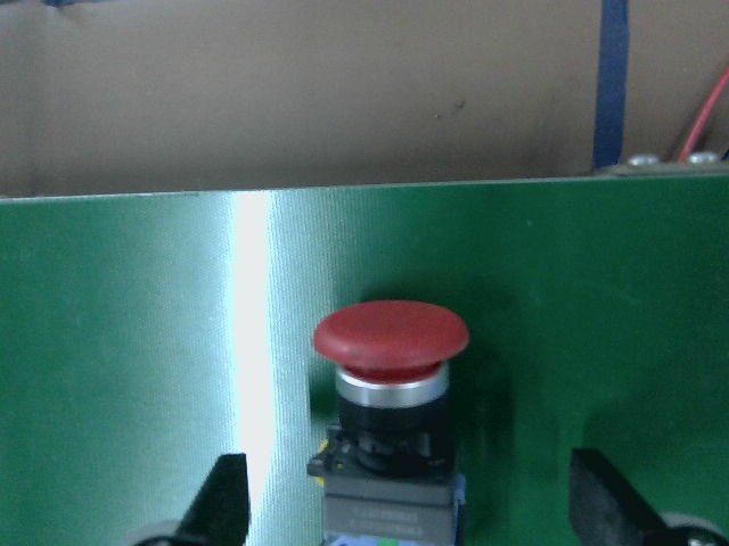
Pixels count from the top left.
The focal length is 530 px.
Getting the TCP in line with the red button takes 1 cm to the left and 4 cm up.
